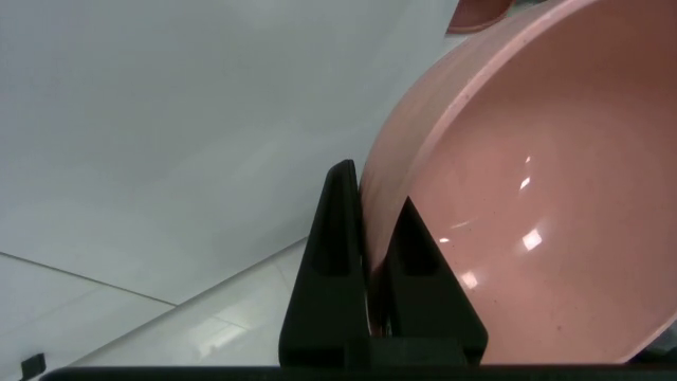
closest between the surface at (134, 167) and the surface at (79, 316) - The surface at (134, 167).
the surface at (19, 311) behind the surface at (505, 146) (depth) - 125 millimetres.
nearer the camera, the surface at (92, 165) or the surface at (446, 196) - The surface at (446, 196).
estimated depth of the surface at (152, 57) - 166 millimetres.
